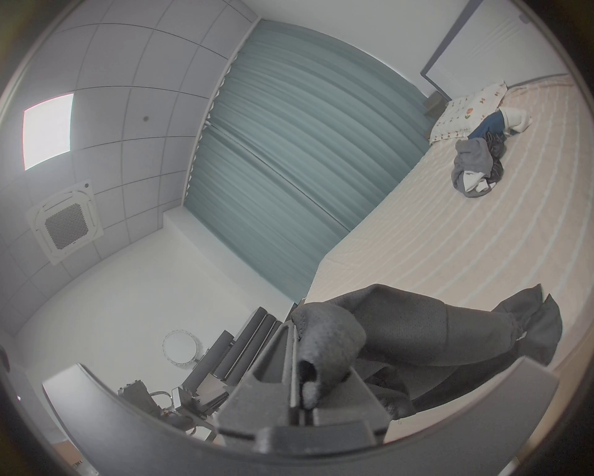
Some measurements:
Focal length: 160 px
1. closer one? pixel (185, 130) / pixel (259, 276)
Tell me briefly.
For pixel (185, 130) versus pixel (259, 276), closer to the camera is pixel (185, 130).
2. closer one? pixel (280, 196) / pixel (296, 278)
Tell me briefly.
For pixel (280, 196) versus pixel (296, 278), closer to the camera is pixel (280, 196).
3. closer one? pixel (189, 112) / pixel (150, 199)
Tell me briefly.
For pixel (189, 112) versus pixel (150, 199), closer to the camera is pixel (189, 112).
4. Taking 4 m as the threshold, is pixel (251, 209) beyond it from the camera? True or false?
false
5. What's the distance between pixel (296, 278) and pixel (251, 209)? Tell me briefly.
Taking depth into account, pixel (296, 278) and pixel (251, 209) are 1.28 m apart.
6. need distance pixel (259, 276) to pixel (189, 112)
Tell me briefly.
The vector from pixel (259, 276) to pixel (189, 112) has a length of 2.76 m.
